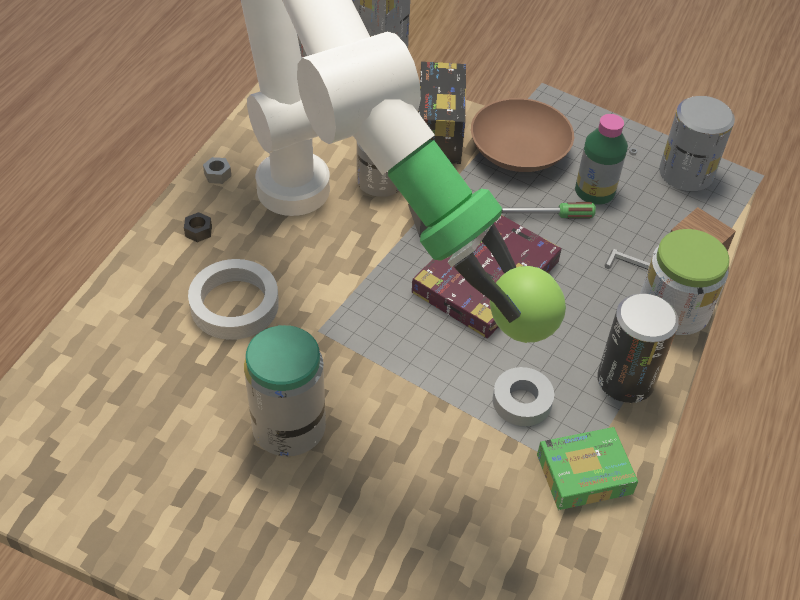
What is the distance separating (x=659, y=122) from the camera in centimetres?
289.9

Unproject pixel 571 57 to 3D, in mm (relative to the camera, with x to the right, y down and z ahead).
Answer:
(505, -713, 3073)

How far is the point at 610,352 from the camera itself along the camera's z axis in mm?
1142

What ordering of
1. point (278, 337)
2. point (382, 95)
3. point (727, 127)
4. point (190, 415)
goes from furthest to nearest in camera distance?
point (727, 127) → point (190, 415) → point (278, 337) → point (382, 95)

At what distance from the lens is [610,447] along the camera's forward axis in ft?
3.646

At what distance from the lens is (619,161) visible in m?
1.332

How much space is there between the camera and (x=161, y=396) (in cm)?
116.8

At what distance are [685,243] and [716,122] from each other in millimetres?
218

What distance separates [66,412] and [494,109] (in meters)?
0.705

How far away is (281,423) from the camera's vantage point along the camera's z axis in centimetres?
106.8

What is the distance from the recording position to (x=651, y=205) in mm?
1387

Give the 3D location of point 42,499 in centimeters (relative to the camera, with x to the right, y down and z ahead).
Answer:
(-37.0, 20.7, 108.1)

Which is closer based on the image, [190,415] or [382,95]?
[382,95]

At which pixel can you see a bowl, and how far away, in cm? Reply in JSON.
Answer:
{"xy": [522, 134], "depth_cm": 146.3}

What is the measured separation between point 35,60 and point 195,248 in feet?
6.380

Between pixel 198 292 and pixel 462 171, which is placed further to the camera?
pixel 462 171

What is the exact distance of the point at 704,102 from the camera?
1.355 metres

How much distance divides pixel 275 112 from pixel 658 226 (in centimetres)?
51.6
